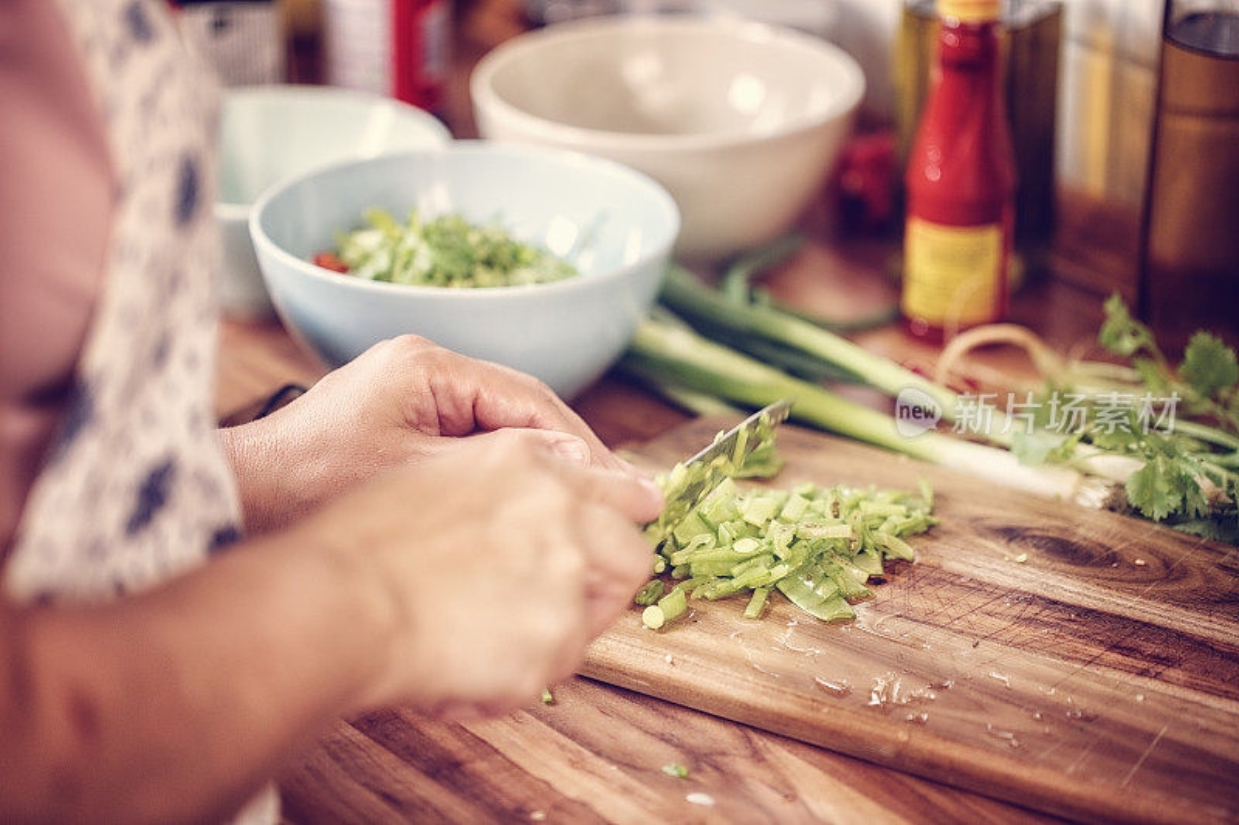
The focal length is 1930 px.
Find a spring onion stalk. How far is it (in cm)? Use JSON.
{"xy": [826, 407], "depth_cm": 71.2}
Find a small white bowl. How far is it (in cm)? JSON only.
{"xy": [476, 318], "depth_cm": 67.4}
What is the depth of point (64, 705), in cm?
44.1
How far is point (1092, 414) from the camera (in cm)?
68.5
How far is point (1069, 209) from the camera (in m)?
0.863
